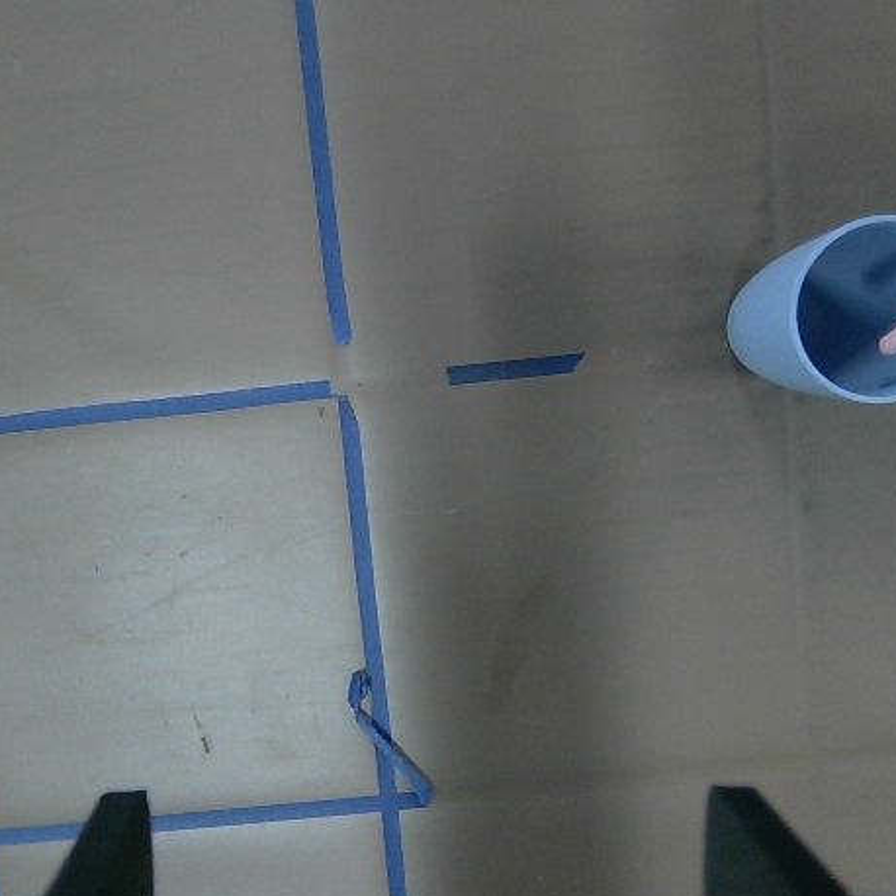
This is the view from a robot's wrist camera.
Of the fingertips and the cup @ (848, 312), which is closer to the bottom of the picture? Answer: The fingertips
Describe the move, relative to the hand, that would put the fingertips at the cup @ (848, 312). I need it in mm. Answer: Right: 235 millimetres; up: 107 millimetres; forward: 312 millimetres
